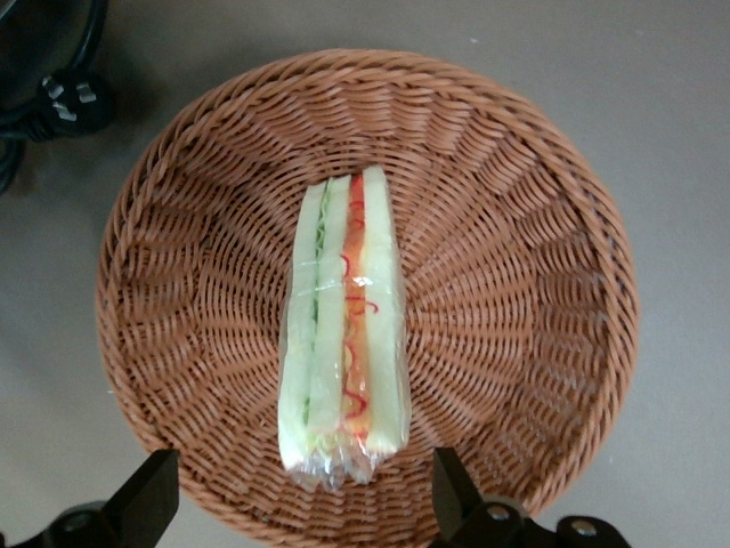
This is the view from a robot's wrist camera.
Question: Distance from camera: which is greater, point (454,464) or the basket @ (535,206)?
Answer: The basket @ (535,206)

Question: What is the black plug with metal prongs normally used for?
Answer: Connecting a device to mains power

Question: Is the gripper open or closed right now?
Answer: Open

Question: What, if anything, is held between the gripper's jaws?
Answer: Nothing

